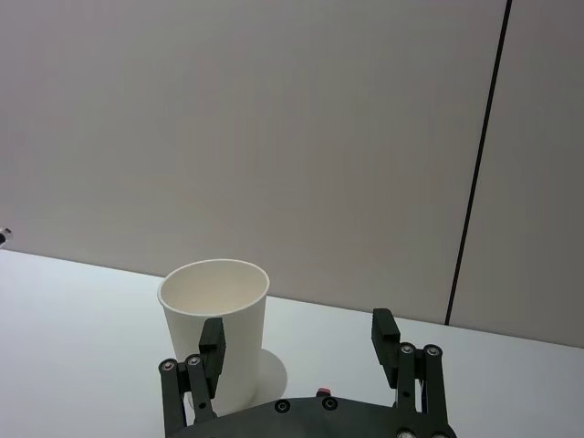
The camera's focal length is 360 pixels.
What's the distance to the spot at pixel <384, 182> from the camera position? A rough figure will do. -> 377 millimeters
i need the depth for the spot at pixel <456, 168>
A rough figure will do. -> 351 millimeters
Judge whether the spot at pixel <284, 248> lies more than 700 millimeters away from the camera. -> nope
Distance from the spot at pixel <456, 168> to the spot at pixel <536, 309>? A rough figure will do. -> 176 millimeters
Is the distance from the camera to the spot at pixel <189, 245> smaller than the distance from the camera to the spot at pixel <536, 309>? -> nope
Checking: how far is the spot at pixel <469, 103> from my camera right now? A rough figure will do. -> 329 millimeters
